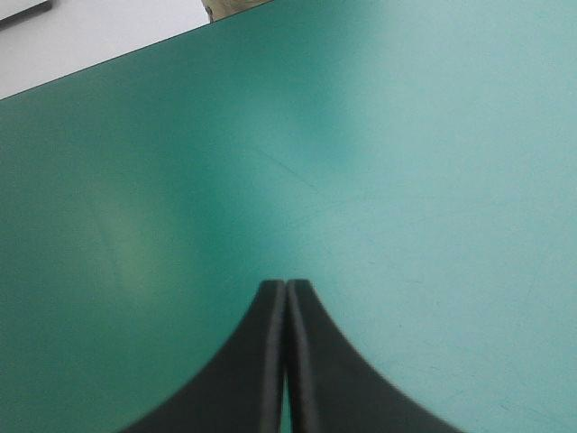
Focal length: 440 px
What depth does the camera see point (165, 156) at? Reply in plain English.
Depth: 532 millimetres.
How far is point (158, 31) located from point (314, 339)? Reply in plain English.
Roughly 1838 millimetres in a straight line.
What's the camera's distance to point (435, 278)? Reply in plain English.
I'd say 420 millimetres.
